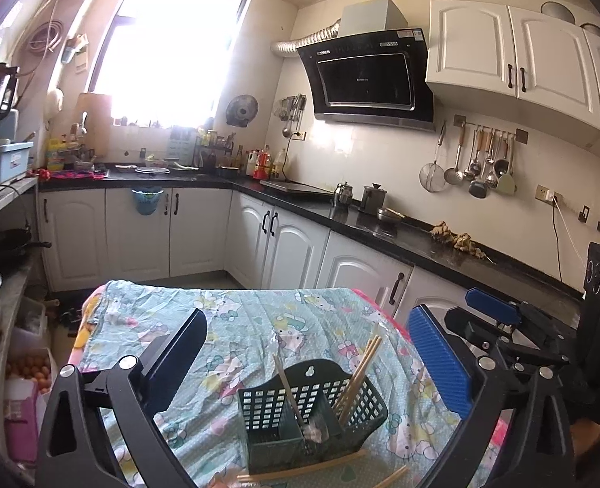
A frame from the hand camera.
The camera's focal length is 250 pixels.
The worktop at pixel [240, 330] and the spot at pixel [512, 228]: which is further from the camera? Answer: Probably the spot at pixel [512, 228].
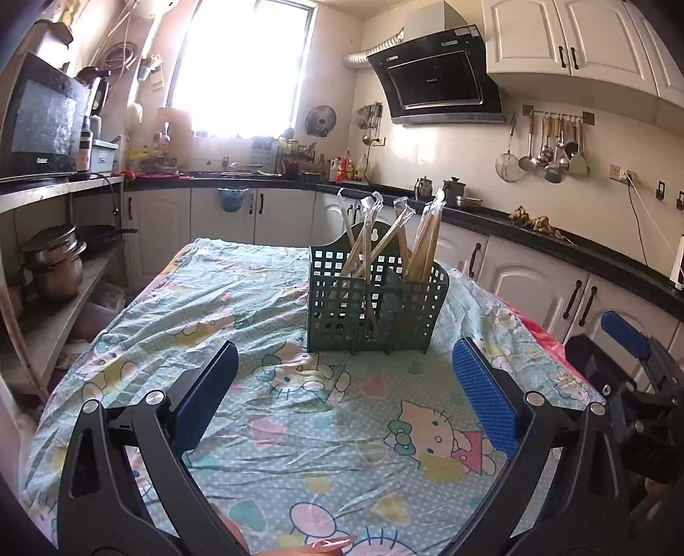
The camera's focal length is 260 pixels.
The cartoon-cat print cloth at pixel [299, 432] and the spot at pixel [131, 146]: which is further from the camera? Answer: Probably the spot at pixel [131, 146].
